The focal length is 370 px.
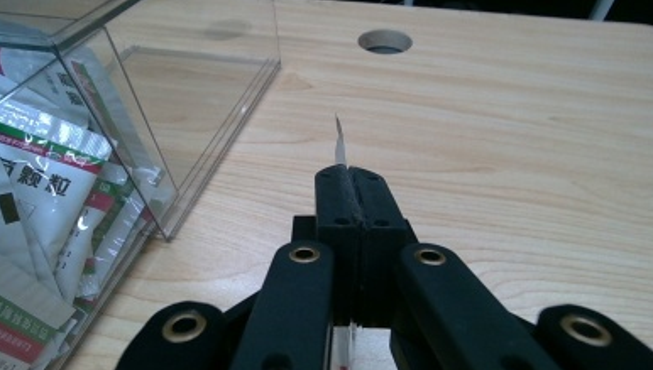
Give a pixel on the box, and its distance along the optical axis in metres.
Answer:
[203,102], 0.203 metres

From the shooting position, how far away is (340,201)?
91 millimetres

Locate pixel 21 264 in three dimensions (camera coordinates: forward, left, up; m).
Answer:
(0.122, 0.105, -0.027)

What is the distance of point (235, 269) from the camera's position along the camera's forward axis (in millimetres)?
182

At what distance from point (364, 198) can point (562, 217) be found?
0.536 ft

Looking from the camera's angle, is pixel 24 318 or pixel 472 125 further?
pixel 472 125

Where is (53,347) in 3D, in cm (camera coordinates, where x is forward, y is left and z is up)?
(13.9, 10.7, -6.4)

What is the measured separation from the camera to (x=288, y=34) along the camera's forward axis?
35.6 cm

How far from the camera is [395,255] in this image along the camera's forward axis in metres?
0.081

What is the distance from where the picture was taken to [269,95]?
11.24 inches

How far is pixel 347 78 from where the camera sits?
0.986 ft

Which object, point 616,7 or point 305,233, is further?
point 616,7

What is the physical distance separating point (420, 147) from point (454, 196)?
0.044 meters

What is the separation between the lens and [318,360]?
49 millimetres

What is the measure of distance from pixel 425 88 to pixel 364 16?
14.2 centimetres

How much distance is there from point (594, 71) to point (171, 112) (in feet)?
1.066

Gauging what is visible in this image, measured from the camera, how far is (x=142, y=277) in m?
0.178

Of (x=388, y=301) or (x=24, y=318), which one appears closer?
(x=388, y=301)
